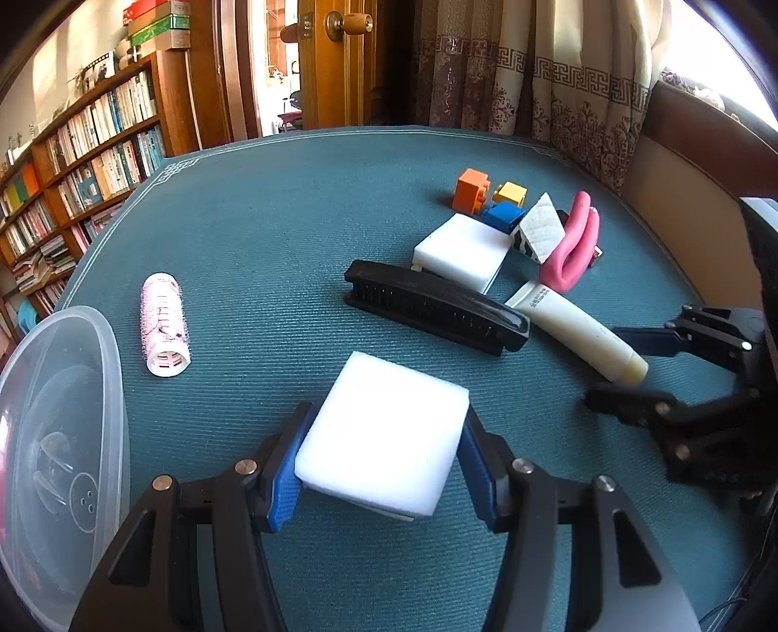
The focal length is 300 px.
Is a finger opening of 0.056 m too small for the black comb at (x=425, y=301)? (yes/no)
no
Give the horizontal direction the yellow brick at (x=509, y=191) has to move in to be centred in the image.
left
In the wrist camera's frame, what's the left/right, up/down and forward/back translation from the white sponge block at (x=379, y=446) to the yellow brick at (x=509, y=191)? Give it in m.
0.102 m right / 0.150 m up / 0.114 m forward
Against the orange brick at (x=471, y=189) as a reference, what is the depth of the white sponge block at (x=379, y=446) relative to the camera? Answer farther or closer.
closer
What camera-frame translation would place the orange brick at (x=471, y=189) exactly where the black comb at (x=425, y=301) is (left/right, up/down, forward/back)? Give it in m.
0.049 m left / 0.099 m down / 0.064 m back
